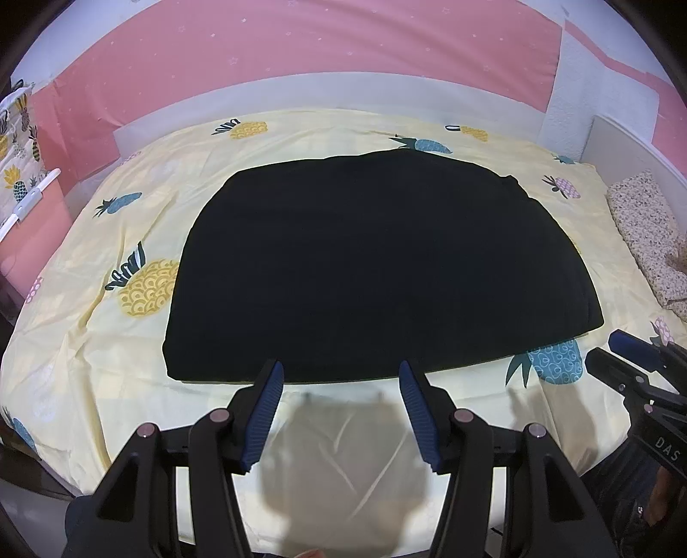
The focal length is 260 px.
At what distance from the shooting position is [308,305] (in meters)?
0.248

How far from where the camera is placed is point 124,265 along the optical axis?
321 mm

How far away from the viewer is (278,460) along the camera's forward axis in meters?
0.187

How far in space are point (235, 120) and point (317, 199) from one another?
0.624 metres

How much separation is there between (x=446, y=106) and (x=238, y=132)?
2.244 feet

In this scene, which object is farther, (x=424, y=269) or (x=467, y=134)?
(x=467, y=134)

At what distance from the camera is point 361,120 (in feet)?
2.185

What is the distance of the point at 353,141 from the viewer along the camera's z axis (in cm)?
57.8

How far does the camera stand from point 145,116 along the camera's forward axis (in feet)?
1.960

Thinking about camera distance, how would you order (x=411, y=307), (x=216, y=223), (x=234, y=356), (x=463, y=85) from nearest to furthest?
(x=234, y=356), (x=411, y=307), (x=216, y=223), (x=463, y=85)

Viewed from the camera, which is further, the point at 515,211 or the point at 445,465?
the point at 515,211

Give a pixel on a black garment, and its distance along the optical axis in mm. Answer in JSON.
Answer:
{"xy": [378, 266], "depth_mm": 279}

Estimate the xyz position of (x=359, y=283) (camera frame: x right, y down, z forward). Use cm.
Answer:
(1.9, -1.2, 26.6)

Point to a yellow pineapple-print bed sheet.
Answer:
(86,344)

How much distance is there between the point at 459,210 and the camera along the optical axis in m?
0.326

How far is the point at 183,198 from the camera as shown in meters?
0.437

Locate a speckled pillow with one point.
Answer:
(649, 241)

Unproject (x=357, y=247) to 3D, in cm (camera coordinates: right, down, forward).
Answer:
(1.9, -5.4, 29.4)

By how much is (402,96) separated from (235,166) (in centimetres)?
58.7

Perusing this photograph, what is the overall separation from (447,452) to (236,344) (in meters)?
0.196
